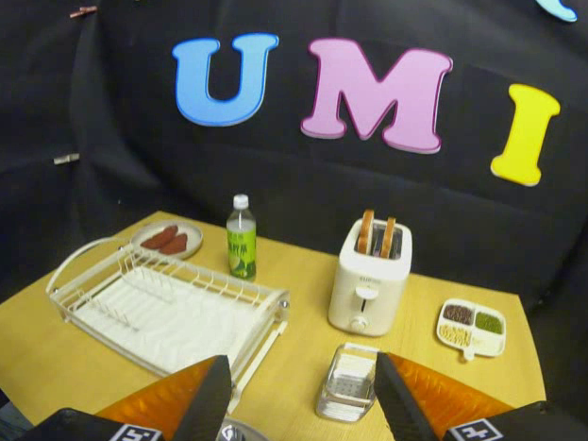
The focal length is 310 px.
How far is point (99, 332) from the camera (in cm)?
42.0
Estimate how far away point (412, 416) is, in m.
0.086
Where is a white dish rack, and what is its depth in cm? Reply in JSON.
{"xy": [174, 313], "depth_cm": 53.3}
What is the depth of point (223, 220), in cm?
92.2
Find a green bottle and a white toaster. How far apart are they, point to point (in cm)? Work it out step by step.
Green bottle: at (242, 223), depth ≈ 59.4 cm
White toaster: at (371, 275), depth ≈ 46.4 cm
Difference across the image ≈ 24.6 cm
Depth difference = 59.4 - 46.4 = 13.0 cm
Straight-line distance = √(difference across the image² + depth difference²) = √(24.6² + 13.0²) = 27.8 cm
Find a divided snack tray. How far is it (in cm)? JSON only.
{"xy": [472, 327], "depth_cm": 50.6}
